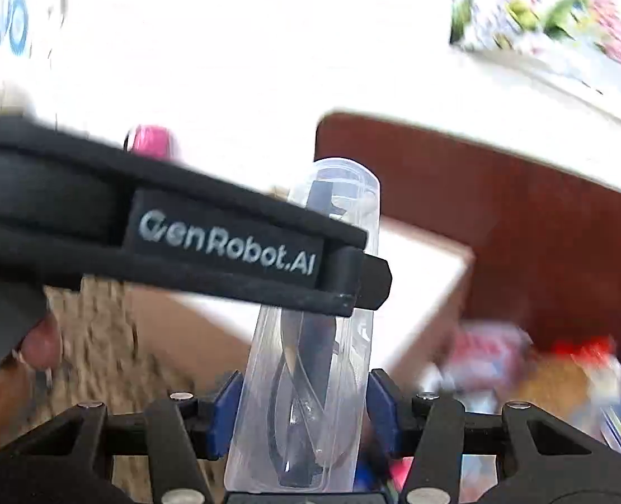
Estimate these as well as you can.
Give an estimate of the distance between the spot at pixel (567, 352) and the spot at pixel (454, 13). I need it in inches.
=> 15.6 inches.
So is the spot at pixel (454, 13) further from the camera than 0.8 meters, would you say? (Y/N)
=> N.
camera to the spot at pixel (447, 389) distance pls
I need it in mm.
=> 411 millimeters.
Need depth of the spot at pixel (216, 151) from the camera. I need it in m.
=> 0.659 meters.
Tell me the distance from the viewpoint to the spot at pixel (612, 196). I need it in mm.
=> 342 millimeters.
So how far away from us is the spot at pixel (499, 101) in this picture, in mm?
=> 398 millimeters.
